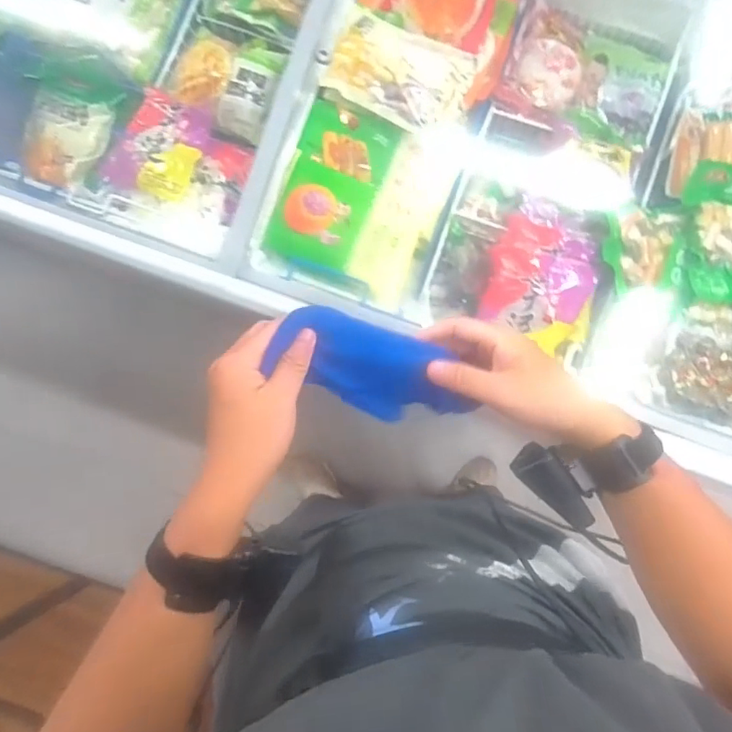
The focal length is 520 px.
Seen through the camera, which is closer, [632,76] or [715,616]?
[715,616]

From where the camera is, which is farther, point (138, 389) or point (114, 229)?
point (138, 389)

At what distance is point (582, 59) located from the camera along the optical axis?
3.155 ft

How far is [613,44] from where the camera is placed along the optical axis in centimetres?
96.5

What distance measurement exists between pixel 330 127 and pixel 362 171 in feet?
0.304

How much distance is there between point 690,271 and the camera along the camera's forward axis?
88.4cm

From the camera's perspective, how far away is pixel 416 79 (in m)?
0.868

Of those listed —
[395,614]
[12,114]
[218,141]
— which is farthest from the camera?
[12,114]

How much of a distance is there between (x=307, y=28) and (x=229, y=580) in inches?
30.14

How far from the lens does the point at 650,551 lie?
0.379 meters

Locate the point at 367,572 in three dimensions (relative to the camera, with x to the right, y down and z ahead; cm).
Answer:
(0.1, 16.0, 40.4)

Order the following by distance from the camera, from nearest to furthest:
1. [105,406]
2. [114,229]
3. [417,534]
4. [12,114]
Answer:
[417,534], [114,229], [12,114], [105,406]

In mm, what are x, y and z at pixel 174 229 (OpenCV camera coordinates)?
(-328, -233, 893)

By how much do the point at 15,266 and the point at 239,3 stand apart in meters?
1.174

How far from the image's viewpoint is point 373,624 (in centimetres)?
34.3

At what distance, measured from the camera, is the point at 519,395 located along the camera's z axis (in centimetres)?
39.0

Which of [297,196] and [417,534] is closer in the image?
[417,534]

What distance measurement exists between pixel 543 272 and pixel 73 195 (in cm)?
77.8

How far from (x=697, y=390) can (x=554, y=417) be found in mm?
567

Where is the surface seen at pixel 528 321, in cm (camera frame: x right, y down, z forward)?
(26.7, -7.3, 86.0)

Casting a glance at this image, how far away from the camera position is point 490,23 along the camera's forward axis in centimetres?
90.6

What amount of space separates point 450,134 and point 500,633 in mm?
807

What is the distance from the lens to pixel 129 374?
5.865 feet
